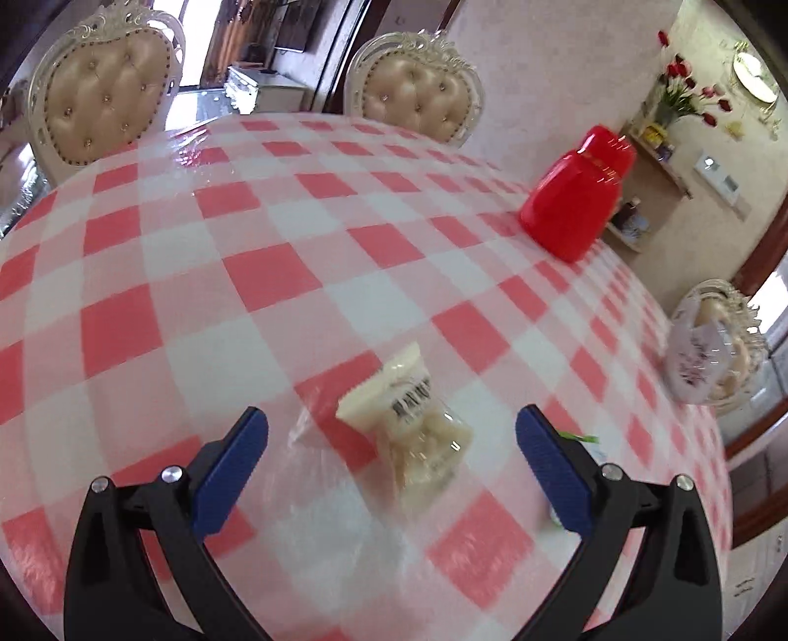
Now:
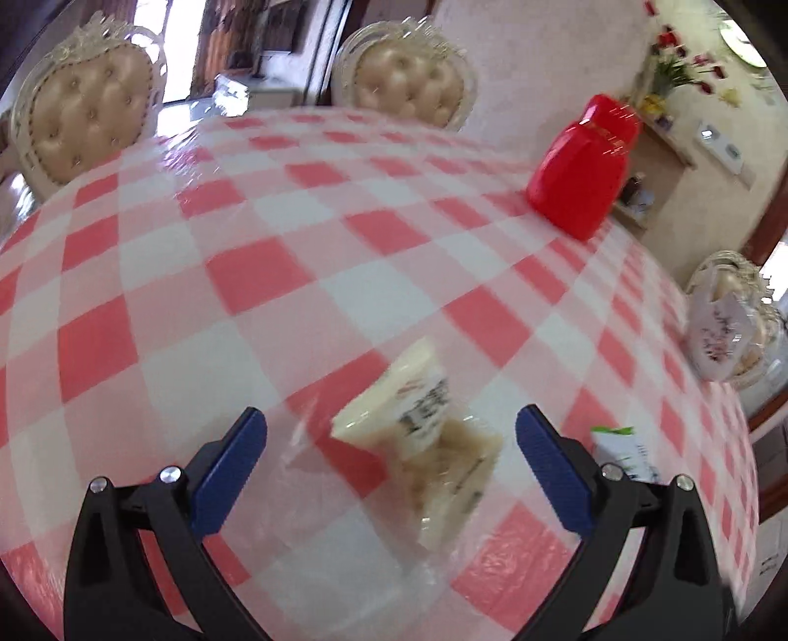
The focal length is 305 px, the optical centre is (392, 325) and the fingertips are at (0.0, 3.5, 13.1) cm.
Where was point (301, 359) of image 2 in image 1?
[308, 353]
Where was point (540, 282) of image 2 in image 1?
[522, 301]
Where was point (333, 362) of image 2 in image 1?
[335, 358]
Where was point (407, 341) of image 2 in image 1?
[398, 345]
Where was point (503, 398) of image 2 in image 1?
[479, 399]
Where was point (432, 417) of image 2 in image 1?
[417, 408]
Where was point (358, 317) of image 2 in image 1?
[357, 322]
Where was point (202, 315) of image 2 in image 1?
[219, 308]
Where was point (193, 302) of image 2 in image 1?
[212, 297]
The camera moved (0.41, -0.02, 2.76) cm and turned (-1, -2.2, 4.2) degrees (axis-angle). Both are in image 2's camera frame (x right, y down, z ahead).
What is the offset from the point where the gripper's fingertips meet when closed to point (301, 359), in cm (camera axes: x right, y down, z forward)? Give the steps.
Same point in image 1: (308, 353)
Lens distortion: small
With the camera's turn undone = (308, 353) rotated by (1, 2.2, -4.2) degrees = (323, 353)
Disparity in x = 323 - 301 = 22 px
Pixels from centre = 323 - 392 = -69 px
Depth = (focal length × move right - pixels from centre × move ahead) / disparity = (305 × 0.41 - (-69) × 2.76) / 22 = (125.05 - (-190.44)) / 22 = 315.49 / 22 = 14.3 cm
Right of the camera ≈ -4.4 cm
Down from the camera ≈ 1.7 cm
Offset = (right, down, depth) - fingertips = (-4.4, 1.7, 14.3) - (0.0, 3.5, 13.1) = (-4.4, -1.8, 1.2) cm
Between the fingers? no
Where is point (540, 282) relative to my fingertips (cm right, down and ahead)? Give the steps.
Same point in image 1: (522, 301)
Lens distortion: small
With the camera's turn undone = (522, 301) rotated by (1, 2.2, -4.2) degrees = (534, 285)
Disparity in x = 534 - 540 = -6 px, too small to triangulate
Estimated depth ≈ 26.4 cm
Right of the camera ≈ 14.0 cm
Down from the camera ≈ -4.0 cm
Offset = (right, down, depth) - fingertips = (14.0, -4.0, 26.4) - (0.0, 3.5, 13.1) = (14.0, -7.5, 13.3) cm
Between the fingers? no
